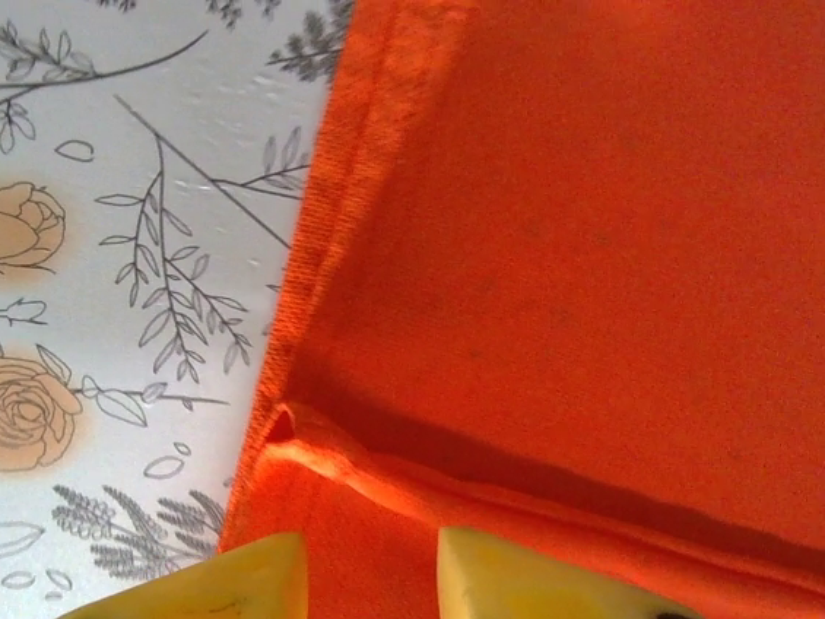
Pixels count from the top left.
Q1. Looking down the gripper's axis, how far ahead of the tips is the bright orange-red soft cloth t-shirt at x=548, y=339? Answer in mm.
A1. Approx. 61 millimetres

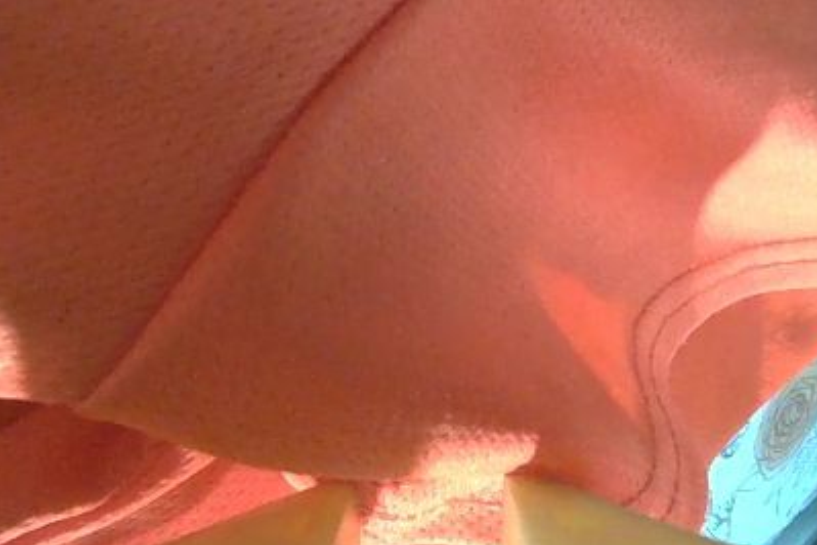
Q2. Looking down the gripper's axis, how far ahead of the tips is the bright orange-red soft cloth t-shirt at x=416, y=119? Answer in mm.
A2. Approx. 19 millimetres

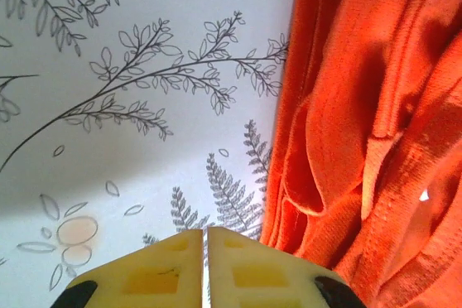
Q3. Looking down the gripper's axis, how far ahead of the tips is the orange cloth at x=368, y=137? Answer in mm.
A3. Approx. 49 millimetres

